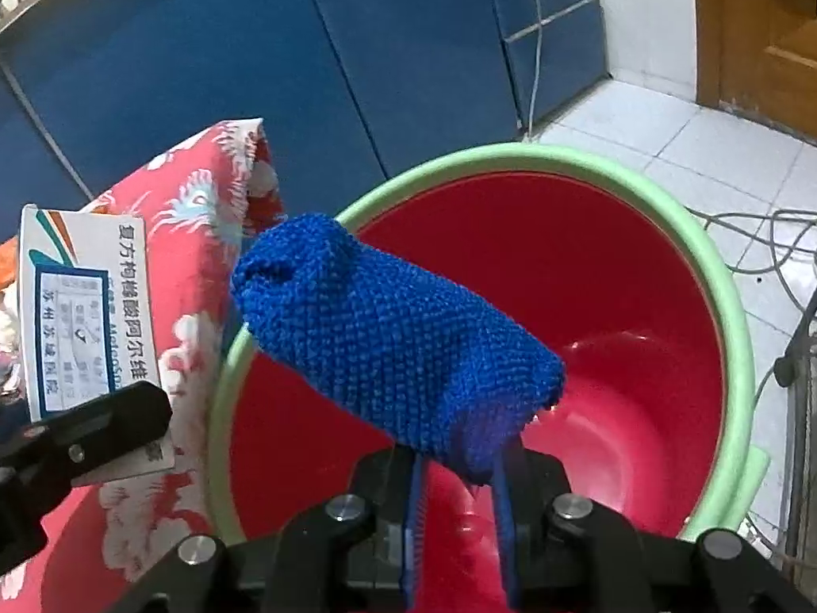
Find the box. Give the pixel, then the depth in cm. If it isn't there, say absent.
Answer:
(86, 319), 12.3 centimetres
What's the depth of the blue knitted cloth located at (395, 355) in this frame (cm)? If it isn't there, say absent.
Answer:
Approx. 8.9 centimetres
